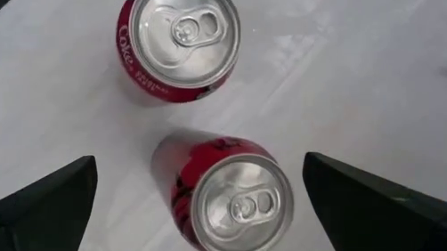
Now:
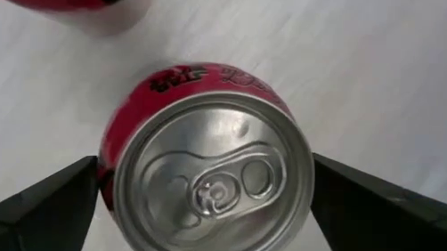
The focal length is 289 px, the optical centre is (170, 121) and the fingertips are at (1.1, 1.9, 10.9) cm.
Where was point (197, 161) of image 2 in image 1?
[235, 189]
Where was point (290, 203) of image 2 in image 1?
[281, 221]
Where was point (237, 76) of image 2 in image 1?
[255, 145]
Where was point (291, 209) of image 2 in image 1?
[281, 225]
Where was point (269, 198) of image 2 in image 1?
[270, 216]
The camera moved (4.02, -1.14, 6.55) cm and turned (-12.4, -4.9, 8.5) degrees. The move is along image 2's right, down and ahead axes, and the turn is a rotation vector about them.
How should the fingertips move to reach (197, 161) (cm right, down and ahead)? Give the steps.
Same point in image 1: (235, 189)
Lens distortion: small
Corrected for the turn = (235, 189) rotated by (12.4, 4.9, -8.5) degrees = (264, 114)
Shift in x = 264 - 197 = 67 px
Pixels from centre = 264 - 170 = 94 px
Depth = (focal length * move right - pixels from centre * move ahead) / shift = (289 * 4.02 - 94 * 6.55) / 67 = (1161.78 - 615.7) / 67 = 546.08 / 67 = 8.2 cm
Right of the camera = (x - centre x) * depth / focal length = (197 - 170) * 8.2 / 289 = 0.8 cm
Down from the camera = (y - centre y) * depth / focal length = (161 - 121) * 8.2 / 289 = 1.1 cm
From the fingertips = (right, down, depth) - fingertips = (0.8, 1.1, 8.2) - (1.1, 1.9, 10.9) = (-0.3, -0.8, -2.7) cm
Between the fingers? maybe
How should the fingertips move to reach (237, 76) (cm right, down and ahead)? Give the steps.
Same point in image 1: (255, 145)
Lens distortion: small
Corrected for the turn = (255, 145) rotated by (12.4, 4.9, -8.5) degrees = (282, 67)
Shift in x = 282 - 237 = 45 px
Pixels from centre = 282 - 170 = 112 px
Depth = (focal length * move right - pixels from centre * move ahead) / shift = (289 * 4.02 - 112 * 6.55) / 45 = (1161.78 - 733.6) / 45 = 428.18 / 45 = 9.5 cm
Right of the camera = (x - centre x) * depth / focal length = (237 - 170) * 9.5 / 289 = 2.2 cm
Down from the camera = (y - centre y) * depth / focal length = (76 - 121) * 9.5 / 289 = -1.5 cm
From the fingertips = (right, down, depth) - fingertips = (2.2, -1.5, 9.5) - (1.1, 1.9, 10.9) = (1.1, -3.4, -1.4) cm
Between the fingers? no
